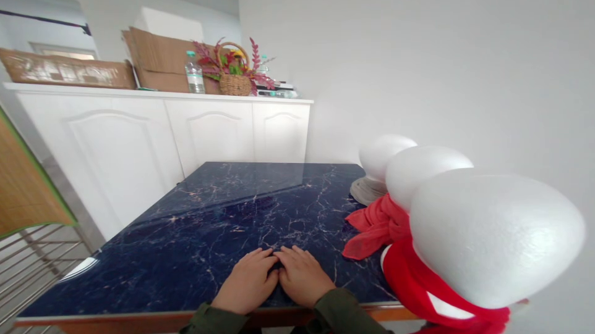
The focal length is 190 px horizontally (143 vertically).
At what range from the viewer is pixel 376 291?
1.114 feet

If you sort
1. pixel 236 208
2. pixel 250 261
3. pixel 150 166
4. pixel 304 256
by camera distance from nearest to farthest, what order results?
pixel 250 261 < pixel 304 256 < pixel 236 208 < pixel 150 166

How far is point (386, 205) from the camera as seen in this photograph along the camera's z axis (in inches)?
19.48

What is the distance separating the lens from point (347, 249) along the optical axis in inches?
16.88

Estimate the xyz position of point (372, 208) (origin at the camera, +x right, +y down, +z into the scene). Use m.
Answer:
(0.208, 0.155, 0.550)

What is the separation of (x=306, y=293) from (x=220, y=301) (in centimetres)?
12.7

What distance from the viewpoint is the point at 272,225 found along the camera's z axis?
503 mm

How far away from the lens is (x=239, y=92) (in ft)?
3.03

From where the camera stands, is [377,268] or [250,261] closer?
[250,261]

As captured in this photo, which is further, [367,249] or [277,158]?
[277,158]

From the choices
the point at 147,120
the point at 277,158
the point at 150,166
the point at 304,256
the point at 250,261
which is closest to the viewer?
the point at 250,261

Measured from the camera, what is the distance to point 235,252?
406 mm

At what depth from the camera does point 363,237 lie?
0.46 metres

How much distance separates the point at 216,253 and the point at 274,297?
0.535ft

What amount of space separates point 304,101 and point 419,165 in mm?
981

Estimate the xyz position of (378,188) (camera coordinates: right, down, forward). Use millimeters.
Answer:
(255, 92, 619)

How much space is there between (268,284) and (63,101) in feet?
3.29

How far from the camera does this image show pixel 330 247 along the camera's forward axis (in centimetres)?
43.7

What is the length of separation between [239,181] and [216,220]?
0.931ft

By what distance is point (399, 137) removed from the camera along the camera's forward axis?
1.924 feet

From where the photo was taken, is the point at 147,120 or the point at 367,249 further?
the point at 147,120

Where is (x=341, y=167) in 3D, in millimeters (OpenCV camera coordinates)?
(232, 1, 1033)

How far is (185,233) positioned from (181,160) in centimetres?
63.5
